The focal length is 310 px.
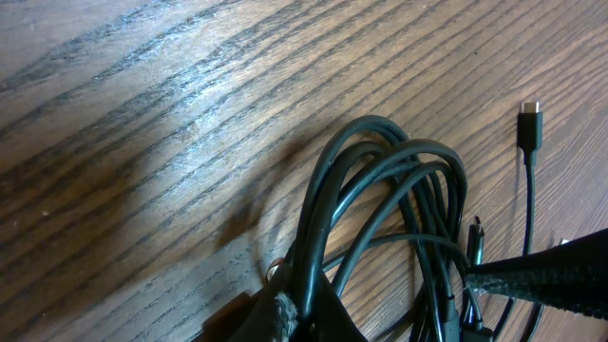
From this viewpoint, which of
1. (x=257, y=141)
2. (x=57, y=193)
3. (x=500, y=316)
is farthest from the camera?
(x=500, y=316)

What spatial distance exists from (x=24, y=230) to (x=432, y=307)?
173 millimetres

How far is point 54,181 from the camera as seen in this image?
3.22 inches

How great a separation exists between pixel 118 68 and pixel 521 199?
248 mm

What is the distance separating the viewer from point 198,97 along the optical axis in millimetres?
98

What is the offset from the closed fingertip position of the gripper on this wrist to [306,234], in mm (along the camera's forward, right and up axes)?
(-7, 1, 16)

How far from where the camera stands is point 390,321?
0.16 m

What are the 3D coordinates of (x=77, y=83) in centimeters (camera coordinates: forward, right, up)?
(8.2, -6.1, 2.4)

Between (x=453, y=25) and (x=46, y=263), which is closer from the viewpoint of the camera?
(x=46, y=263)

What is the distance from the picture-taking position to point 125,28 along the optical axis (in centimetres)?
8.6

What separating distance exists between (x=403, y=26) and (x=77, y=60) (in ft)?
0.41

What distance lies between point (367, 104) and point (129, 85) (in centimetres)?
9.0

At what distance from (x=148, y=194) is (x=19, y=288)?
3.9cm

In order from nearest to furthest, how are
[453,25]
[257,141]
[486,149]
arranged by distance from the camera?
[257,141] < [453,25] < [486,149]

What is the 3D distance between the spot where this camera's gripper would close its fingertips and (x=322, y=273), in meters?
0.01

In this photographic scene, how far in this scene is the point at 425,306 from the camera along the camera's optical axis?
167mm

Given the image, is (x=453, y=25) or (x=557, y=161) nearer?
(x=453, y=25)

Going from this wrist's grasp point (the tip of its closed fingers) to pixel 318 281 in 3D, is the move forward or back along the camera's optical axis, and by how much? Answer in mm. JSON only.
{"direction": "back", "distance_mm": 17}

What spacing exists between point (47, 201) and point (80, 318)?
0.04 m

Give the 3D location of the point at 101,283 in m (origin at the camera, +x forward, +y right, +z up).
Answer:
(0.091, -0.060, -0.033)

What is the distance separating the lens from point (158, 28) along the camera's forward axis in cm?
9.0

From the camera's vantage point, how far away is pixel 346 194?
10.6 cm

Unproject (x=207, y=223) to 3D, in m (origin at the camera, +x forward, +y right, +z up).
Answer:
(0.105, -0.033, -0.018)

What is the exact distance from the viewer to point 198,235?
10.3 cm

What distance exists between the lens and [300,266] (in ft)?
0.26

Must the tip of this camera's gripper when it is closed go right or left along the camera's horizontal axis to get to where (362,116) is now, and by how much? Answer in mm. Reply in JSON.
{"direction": "right", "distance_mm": 25}

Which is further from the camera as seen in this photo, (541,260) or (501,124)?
(501,124)
